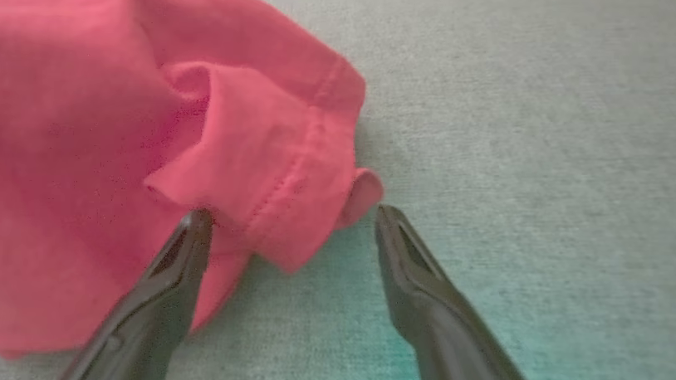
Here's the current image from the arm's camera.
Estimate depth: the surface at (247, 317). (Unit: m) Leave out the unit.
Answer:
0.123
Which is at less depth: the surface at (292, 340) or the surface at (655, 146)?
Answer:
surface at (292, 340)
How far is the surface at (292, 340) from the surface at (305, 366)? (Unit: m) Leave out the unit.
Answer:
0.008
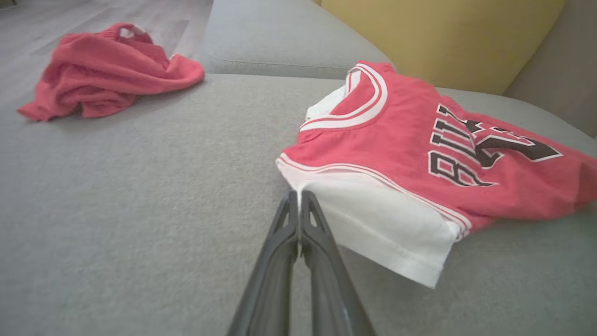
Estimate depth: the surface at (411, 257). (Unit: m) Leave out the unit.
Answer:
0.137
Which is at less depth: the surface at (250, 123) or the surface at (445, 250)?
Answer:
surface at (445, 250)
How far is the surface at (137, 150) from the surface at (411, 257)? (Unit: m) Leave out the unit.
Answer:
0.245
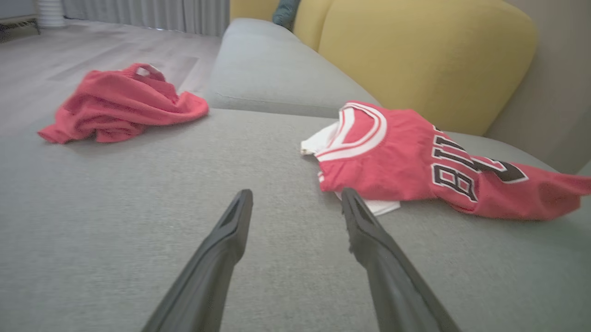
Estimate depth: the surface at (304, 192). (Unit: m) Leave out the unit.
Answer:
0.250
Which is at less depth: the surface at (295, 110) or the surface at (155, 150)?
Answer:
surface at (155, 150)
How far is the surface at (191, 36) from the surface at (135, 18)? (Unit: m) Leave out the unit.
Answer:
0.790
